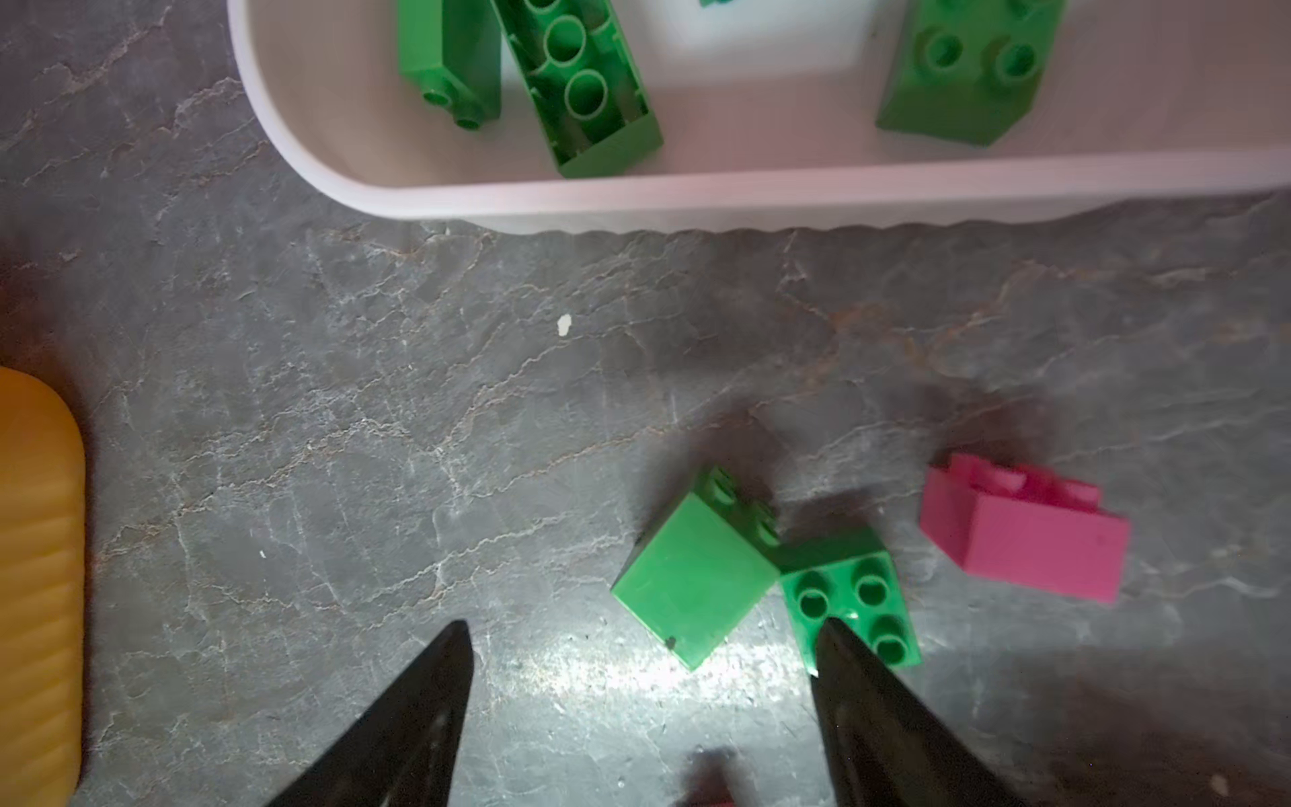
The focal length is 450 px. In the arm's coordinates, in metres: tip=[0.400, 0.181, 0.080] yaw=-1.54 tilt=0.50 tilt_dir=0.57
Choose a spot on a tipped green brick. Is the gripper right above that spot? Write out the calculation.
Tipped green brick: at (694, 569)
Going straight down, the gripper lands at: (666, 575)
Offset right in the image ~ 0.008 m
Offset up in the image ~ 0.003 m
Image right, in the arm's axes = (cos(yaw), sin(yaw)) = (cos(-1.54), sin(-1.54)) = (0.031, -1.000)
Image up, in the arm's axes = (-sin(yaw), cos(yaw)) = (1.000, 0.031)
Move = offset right * image right + offset up * image up = 0.008 * (0.031, -1.000) + 0.003 * (1.000, 0.031) = (0.003, -0.008) m
Goal = tip + move = (0.400, 0.181) + (0.003, -0.008) = (0.403, 0.173) m
Length of the move = sqrt(0.003**2 + (-0.008)**2) = 0.009 m
Lined up (within 0.02 m)? 0.009 < 0.02, so yes
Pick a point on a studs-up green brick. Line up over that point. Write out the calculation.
Studs-up green brick: at (849, 594)
Going straight down, the gripper lands at: (666, 575)
Offset right in the image ~ 0.050 m
Offset up in the image ~ -0.006 m
Image right, in the arm's axes = (cos(yaw), sin(yaw)) = (cos(-1.54), sin(-1.54)) = (0.031, -1.000)
Image up, in the arm's axes = (-sin(yaw), cos(yaw)) = (1.000, 0.031)
Move = offset right * image right + offset up * image up = 0.050 * (0.031, -1.000) + (-0.006) * (1.000, 0.031) = (-0.004, -0.050) m
Goal = tip + move = (0.400, 0.181) + (-0.004, -0.050) = (0.396, 0.131) m
Length of the move = sqrt((-0.004)**2 + (-0.050)**2) = 0.050 m
Already lined up (within 0.02 m)? 0.050 >= 0.02, so no
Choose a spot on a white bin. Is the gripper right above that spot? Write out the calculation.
White bin: at (698, 199)
Going straight down, the gripper lands at: (666, 575)
Offset right in the image ~ 0.014 m
Offset up in the image ~ 0.085 m
Image right, in the arm's axes = (cos(yaw), sin(yaw)) = (cos(-1.54), sin(-1.54)) = (0.031, -1.000)
Image up, in the arm's axes = (-sin(yaw), cos(yaw)) = (1.000, 0.031)
Move = offset right * image right + offset up * image up = 0.014 * (0.031, -1.000) + 0.085 * (1.000, 0.031) = (0.085, -0.011) m
Goal = tip + move = (0.400, 0.181) + (0.085, -0.011) = (0.485, 0.170) m
Length of the move = sqrt(0.085**2 + (-0.011)**2) = 0.086 m
Lined up (within 0.02 m)? 0.086 >= 0.02, so no
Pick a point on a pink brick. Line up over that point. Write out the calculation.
Pink brick: at (1027, 535)
Going straight down, the gripper lands at: (666, 575)
Offset right in the image ~ 0.088 m
Offset up in the image ~ 0.017 m
Image right, in the arm's axes = (cos(yaw), sin(yaw)) = (cos(-1.54), sin(-1.54)) = (0.031, -1.000)
Image up, in the arm's axes = (-sin(yaw), cos(yaw)) = (1.000, 0.031)
Move = offset right * image right + offset up * image up = 0.088 * (0.031, -1.000) + 0.017 * (1.000, 0.031) = (0.020, -0.087) m
Goal = tip + move = (0.400, 0.181) + (0.020, -0.087) = (0.420, 0.094) m
Length of the move = sqrt(0.020**2 + (-0.087)**2) = 0.089 m
Already lined up (within 0.02 m)? 0.089 >= 0.02, so no
